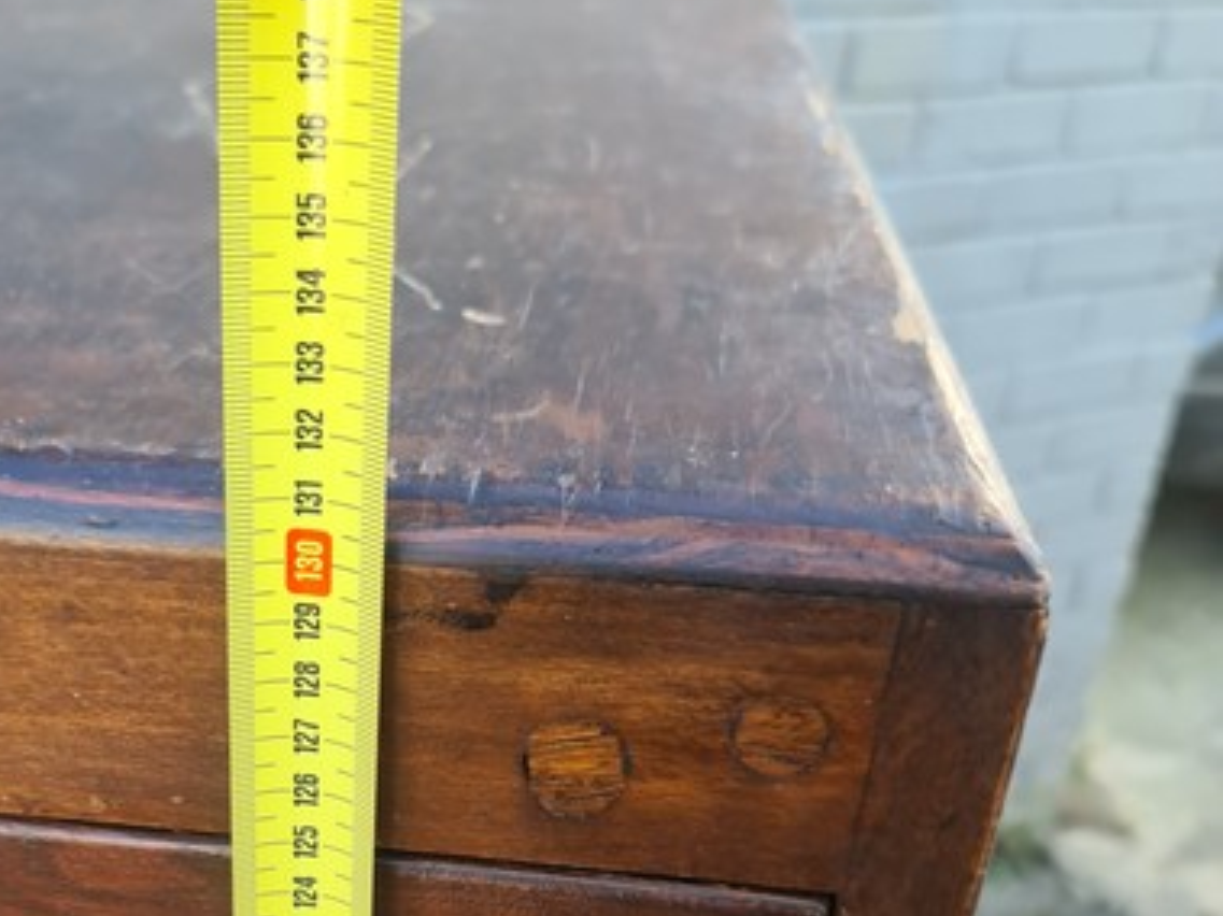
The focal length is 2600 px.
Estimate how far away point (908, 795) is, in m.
0.446
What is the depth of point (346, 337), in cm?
43.4
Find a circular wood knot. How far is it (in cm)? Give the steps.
Location: (576, 769)
Opposite edges: (524, 766), (627, 769)
Apparent size = √((627 - 524)² + (769 - 766)²) = 103 px
True size ≈ 1.8 cm
Distance from the camera = focal length · true size / apparent size = 2600 · 1.8 / 103 = 45.4 cm
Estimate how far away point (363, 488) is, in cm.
43.4
